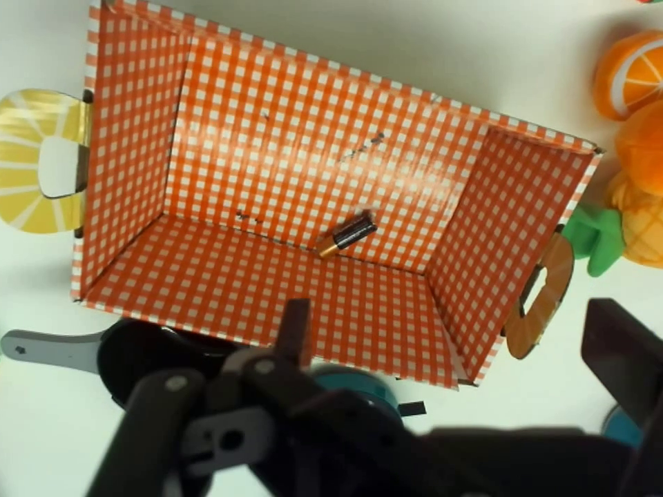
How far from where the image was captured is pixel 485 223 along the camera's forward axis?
346 mm

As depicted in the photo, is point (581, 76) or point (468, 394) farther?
point (468, 394)

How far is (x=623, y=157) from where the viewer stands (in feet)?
1.01

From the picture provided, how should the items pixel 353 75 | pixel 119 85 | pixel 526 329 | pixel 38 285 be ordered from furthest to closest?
pixel 38 285, pixel 526 329, pixel 119 85, pixel 353 75

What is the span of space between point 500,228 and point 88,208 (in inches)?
9.87

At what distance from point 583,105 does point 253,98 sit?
0.23 m

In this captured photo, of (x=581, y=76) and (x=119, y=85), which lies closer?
(x=119, y=85)

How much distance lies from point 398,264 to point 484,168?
4.12 inches

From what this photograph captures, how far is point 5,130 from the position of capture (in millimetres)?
243

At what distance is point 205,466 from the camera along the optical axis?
113 millimetres

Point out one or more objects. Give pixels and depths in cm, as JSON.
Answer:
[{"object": "brown handle", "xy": [555, 282], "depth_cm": 27.4}]

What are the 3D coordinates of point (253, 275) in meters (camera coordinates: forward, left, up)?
(0.364, 0.056, -0.020)

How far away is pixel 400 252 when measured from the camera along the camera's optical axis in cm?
40.4

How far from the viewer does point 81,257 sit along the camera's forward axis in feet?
0.98

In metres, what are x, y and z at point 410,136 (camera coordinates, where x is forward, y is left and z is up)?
(0.356, -0.056, 0.079)

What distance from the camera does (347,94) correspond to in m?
0.34

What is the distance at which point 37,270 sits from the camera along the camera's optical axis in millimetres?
419

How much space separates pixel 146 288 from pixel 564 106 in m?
0.31
